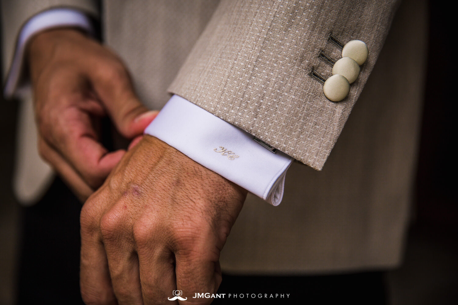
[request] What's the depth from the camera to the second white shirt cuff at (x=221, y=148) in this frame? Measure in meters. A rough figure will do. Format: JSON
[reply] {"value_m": 0.20}
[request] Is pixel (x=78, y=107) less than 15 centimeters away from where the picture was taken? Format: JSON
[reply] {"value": false}
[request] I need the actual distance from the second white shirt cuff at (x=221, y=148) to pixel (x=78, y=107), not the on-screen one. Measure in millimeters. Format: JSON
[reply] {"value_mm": 168}
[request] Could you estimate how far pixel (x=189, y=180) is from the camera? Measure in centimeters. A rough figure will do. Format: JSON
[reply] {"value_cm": 20}
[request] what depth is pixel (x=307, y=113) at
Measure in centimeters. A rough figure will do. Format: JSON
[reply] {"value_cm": 19}
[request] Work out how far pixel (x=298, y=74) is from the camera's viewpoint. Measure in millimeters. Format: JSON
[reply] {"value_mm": 189}
